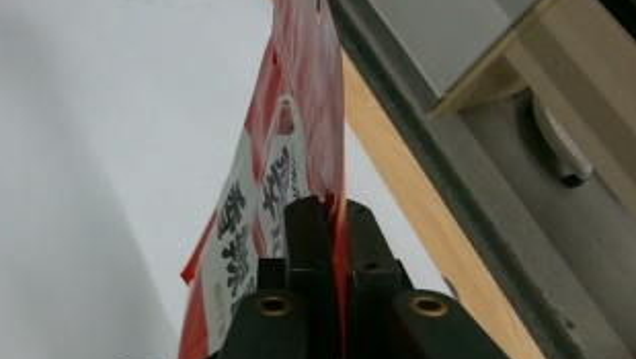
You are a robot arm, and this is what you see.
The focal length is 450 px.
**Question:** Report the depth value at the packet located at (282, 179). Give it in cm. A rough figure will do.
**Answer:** Roughly 14 centimetres.

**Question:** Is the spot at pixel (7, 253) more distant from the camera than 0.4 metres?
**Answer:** No.

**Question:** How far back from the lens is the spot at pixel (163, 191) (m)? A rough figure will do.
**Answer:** Roughly 0.37 metres.

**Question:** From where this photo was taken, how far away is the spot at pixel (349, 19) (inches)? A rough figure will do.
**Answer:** Roughly 70 inches.

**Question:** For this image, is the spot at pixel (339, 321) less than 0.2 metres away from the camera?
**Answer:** Yes.

